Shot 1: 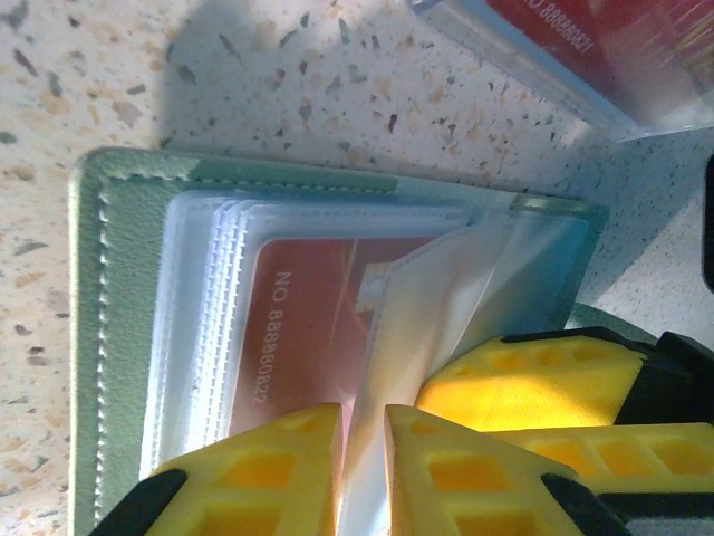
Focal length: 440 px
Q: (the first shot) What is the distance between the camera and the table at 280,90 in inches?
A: ~2.8 inches
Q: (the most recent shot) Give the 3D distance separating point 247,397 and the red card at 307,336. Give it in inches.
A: ~0.7 inches
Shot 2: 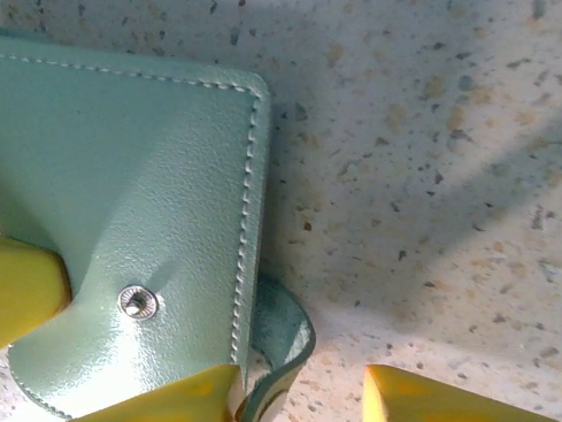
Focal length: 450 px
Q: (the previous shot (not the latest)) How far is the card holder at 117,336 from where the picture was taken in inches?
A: ~2.8 inches
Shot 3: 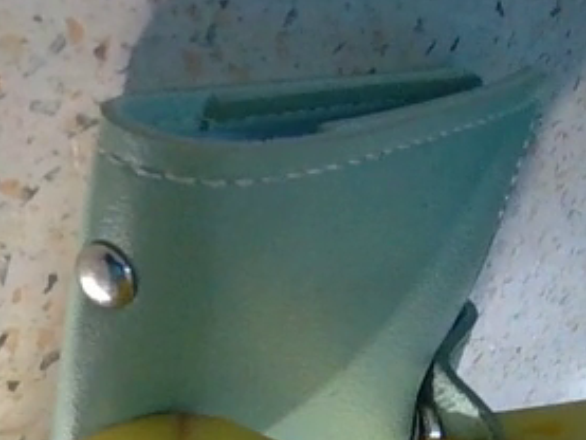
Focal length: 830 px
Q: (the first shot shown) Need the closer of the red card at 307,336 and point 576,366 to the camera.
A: the red card at 307,336
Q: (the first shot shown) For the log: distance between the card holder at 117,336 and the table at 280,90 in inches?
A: ~1.9 inches
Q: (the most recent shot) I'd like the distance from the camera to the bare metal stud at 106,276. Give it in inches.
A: ~3.1 inches
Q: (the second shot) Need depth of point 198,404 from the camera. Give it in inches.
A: ~2.9 inches
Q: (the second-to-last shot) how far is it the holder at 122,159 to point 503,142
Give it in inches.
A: ~3.0 inches
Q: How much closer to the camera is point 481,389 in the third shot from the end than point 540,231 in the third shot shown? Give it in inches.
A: 3.0 inches
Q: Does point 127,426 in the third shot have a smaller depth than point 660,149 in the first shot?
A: yes
